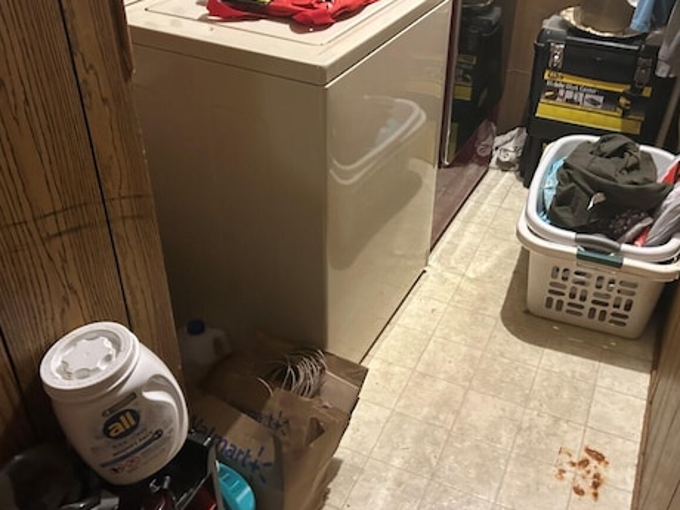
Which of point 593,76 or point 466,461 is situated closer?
point 466,461

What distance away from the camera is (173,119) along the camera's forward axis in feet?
5.06

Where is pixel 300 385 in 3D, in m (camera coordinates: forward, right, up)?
(1.54, -0.08, -0.28)

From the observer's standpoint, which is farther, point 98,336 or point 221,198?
point 221,198

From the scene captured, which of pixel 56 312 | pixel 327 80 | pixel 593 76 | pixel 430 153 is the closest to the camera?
pixel 56 312

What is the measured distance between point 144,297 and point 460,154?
1.66 metres

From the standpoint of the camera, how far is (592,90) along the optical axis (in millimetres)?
2413

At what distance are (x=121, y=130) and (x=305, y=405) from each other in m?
0.71

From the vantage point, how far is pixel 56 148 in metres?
0.86

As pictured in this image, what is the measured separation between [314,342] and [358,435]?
27 centimetres

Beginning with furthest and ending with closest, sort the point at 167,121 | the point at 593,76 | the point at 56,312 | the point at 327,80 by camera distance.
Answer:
the point at 593,76 → the point at 167,121 → the point at 327,80 → the point at 56,312

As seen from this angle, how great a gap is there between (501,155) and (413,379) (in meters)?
1.29

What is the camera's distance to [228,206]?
1625 mm

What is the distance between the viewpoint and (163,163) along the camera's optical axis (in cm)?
164

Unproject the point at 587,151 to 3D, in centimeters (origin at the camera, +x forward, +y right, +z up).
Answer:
(209, 76, 32)

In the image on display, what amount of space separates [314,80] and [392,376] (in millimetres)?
934

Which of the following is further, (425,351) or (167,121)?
(425,351)

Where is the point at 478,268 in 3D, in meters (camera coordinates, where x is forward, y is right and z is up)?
(2.34, 0.47, -0.04)

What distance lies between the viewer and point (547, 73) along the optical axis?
2.46 meters

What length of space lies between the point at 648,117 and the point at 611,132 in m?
0.13

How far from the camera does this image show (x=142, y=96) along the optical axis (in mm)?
1548

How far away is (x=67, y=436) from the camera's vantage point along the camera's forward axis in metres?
0.95

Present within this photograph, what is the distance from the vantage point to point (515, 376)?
1940 millimetres
